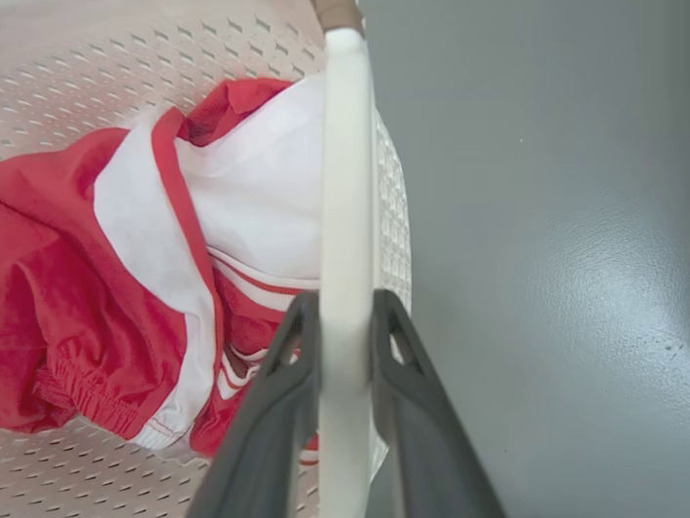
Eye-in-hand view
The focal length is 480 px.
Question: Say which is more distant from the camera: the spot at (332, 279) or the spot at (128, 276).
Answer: spot at (128, 276)

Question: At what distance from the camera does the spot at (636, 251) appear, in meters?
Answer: 0.211

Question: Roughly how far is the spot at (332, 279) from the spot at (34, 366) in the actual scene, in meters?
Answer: 0.233

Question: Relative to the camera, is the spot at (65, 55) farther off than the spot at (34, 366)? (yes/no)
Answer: No.

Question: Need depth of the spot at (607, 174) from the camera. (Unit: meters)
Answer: 0.218

